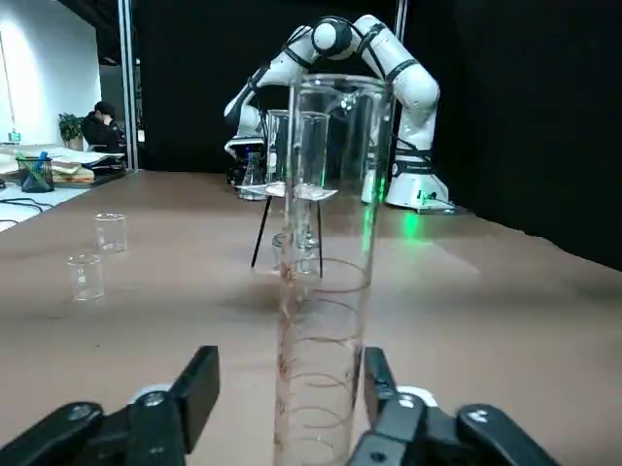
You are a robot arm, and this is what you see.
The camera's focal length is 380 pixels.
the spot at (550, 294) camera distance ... 58.7 cm.
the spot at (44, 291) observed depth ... 49.1 cm.
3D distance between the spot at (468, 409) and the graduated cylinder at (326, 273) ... 5.5 cm.
